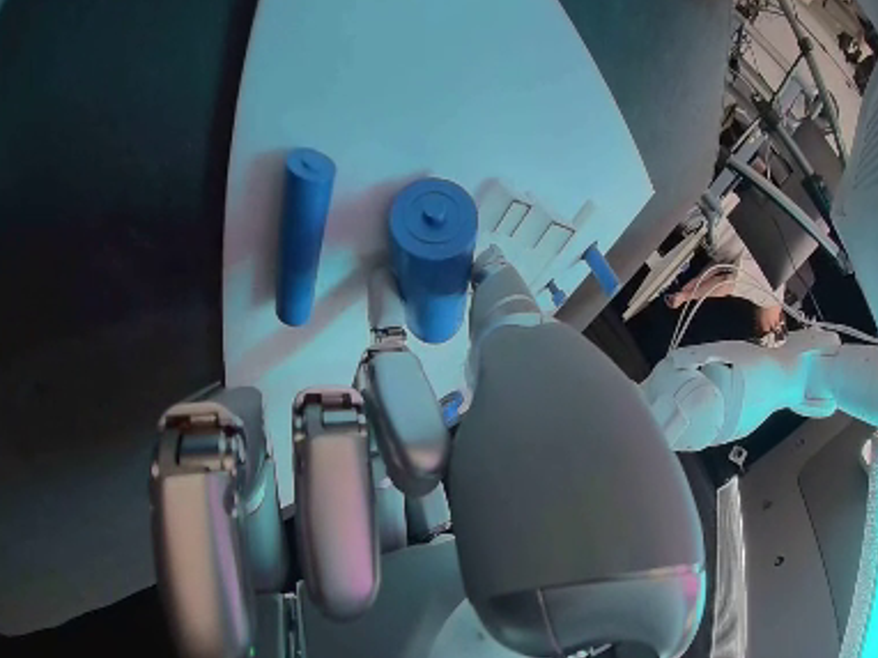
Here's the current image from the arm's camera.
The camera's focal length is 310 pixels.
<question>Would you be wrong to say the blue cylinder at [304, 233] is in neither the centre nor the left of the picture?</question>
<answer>yes</answer>
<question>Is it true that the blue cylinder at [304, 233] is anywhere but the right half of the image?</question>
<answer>yes</answer>
